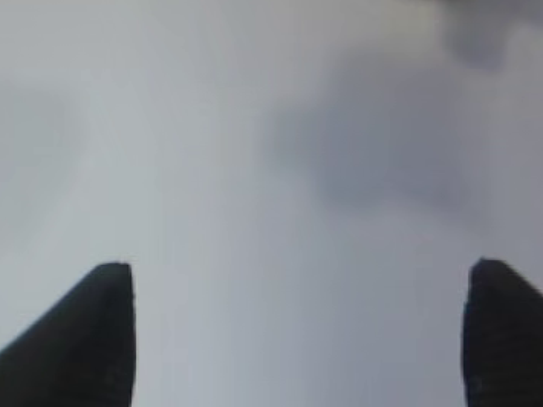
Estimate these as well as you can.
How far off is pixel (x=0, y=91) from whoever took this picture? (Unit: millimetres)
300
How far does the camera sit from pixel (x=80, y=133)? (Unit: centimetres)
30.1
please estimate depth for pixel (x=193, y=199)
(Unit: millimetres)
303
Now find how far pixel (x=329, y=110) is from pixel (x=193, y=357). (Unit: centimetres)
11.1
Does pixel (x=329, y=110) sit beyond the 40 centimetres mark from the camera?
No
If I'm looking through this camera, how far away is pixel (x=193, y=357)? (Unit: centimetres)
29.7
